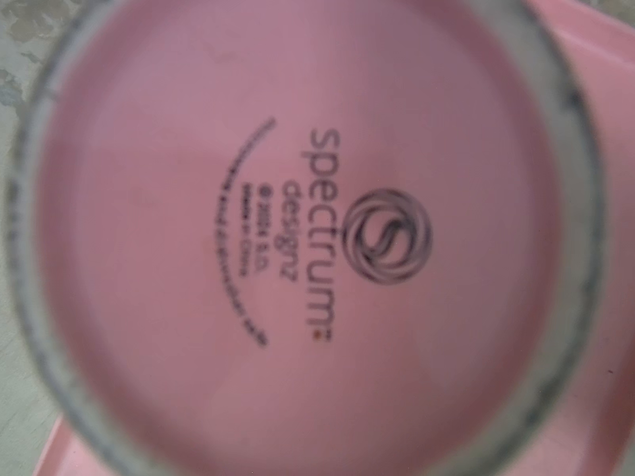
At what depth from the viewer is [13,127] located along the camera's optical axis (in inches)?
6.00

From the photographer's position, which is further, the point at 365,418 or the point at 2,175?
the point at 2,175

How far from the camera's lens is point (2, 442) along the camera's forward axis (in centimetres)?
15.1

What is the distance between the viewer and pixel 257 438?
0.210ft

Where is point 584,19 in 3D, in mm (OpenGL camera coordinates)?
(142, 109, -144)

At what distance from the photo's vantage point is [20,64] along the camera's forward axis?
0.153 metres

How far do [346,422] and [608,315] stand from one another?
0.619 feet

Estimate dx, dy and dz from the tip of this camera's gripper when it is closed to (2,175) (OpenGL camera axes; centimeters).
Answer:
(-18.2, 8.4, -5.7)

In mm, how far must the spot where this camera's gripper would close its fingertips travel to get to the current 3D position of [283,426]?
55

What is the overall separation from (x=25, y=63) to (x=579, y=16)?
0.312 meters

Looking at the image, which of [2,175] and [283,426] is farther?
[2,175]

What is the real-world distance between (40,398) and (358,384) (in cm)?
20.7

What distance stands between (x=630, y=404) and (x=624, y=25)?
185 millimetres

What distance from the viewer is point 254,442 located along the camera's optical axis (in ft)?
0.209

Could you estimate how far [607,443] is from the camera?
0.145 meters

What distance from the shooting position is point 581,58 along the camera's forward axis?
0.151 metres

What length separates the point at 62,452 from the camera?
14.9 cm

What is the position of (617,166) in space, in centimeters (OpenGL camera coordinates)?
(16.6, 3.7, -15.1)

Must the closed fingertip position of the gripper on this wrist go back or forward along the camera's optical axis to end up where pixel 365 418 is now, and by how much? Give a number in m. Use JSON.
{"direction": "back", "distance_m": 0.051}

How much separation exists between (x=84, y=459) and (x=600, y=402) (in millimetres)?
288

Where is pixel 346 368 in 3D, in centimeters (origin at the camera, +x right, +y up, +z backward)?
(0.5, -2.1, -4.6)

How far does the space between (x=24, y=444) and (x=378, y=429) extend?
223mm

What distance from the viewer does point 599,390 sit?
0.151 meters
